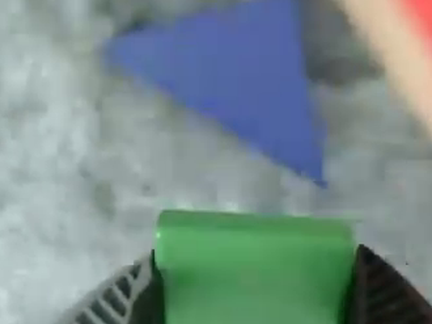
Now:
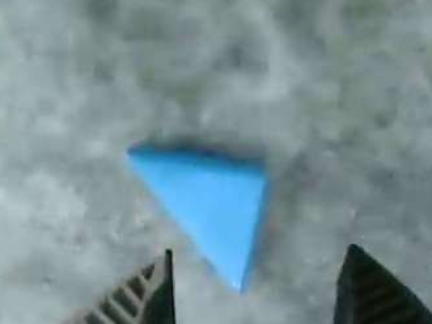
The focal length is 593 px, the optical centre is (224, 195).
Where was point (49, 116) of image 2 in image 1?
[60, 283]
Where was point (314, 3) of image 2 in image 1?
[281, 197]
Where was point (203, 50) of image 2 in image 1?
hidden
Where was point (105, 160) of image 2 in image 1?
hidden
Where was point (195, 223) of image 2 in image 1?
out of view
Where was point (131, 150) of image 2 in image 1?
hidden
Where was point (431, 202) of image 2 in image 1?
out of view
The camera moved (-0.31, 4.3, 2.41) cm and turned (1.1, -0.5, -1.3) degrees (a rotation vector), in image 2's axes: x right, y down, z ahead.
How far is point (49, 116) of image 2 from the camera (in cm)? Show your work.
In image 1: (60, 283)
Lens distortion: small
Corrected for the turn = (60, 283) rotated by (-1.1, 0.5, 1.3) degrees = (63, 291)
Parallax in y = 291 - 116 = 175 px
Pixels from centre = 291 - 195 = 96 px
Depth = (focal length * move down - pixels from centre * move ahead) / parallax = (593 * 4.3 - 96 * 2.41) / 175 = (2549.9 - 231.36) / 175 = 2318.54 / 175 = 13.2 cm
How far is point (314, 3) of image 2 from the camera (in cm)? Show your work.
In image 1: (281, 197)
Lens distortion: small
Corrected for the turn = (281, 197) rotated by (-1.1, 0.5, 1.3) degrees = (286, 210)
Parallax in y = 210 - 3 = 207 px
Pixels from centre = 210 - 195 = 15 px
Depth = (focal length * move down - pixels from centre * move ahead) / parallax = (593 * 4.3 - 15 * 2.41) / 207 = (2549.9 - 36.15) / 207 = 2513.75 / 207 = 12.1 cm
